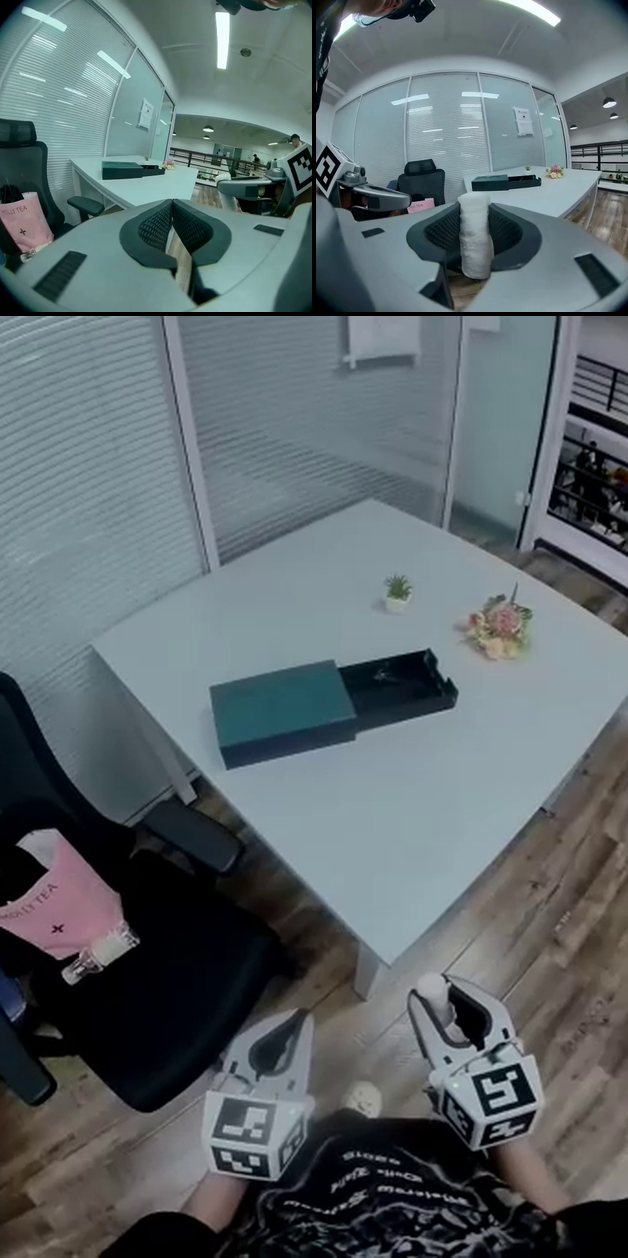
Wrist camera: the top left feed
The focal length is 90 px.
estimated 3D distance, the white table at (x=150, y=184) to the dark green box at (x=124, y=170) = 0.6 ft
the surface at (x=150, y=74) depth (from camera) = 4.6 ft
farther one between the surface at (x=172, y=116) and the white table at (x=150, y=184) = The surface at (x=172, y=116)
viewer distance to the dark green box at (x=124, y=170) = 1.8 ft
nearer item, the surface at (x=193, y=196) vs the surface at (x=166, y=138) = The surface at (x=193, y=196)
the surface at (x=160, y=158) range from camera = 9.0 ft
